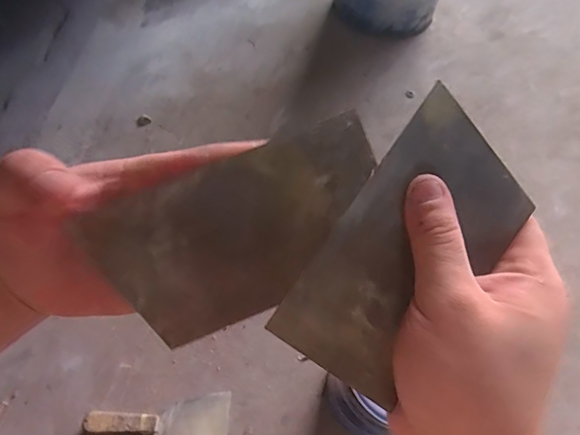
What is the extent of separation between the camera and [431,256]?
195 mm

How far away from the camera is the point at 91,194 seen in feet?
0.701

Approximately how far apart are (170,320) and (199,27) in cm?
109.2

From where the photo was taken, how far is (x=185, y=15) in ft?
3.874

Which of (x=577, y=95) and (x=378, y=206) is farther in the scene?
(x=577, y=95)

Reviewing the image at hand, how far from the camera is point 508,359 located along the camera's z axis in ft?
0.576

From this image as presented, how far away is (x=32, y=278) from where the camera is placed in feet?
0.767

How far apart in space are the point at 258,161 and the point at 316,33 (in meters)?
1.049

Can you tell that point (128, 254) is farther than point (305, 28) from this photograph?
No

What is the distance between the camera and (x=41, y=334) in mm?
703

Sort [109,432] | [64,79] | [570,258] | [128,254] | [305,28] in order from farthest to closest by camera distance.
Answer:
[305,28]
[64,79]
[570,258]
[109,432]
[128,254]

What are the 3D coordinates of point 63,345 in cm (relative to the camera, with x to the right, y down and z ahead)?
(-35.6, 20.1, 70.4)

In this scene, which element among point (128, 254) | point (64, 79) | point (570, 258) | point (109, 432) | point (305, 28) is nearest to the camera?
point (128, 254)

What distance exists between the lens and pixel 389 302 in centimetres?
21.8

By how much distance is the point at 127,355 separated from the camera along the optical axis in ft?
2.303

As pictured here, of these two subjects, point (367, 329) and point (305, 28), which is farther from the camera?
point (305, 28)

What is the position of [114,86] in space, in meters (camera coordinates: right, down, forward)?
(-0.392, -0.293, 0.998)

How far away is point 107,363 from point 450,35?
109.8 centimetres

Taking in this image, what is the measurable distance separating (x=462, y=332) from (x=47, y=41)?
1225 millimetres

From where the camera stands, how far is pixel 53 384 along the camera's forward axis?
2.208 feet

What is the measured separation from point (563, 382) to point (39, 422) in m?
0.811

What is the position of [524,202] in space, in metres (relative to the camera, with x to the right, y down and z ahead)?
(0.114, -0.007, 0.217)

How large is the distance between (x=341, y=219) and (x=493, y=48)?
1.139 meters
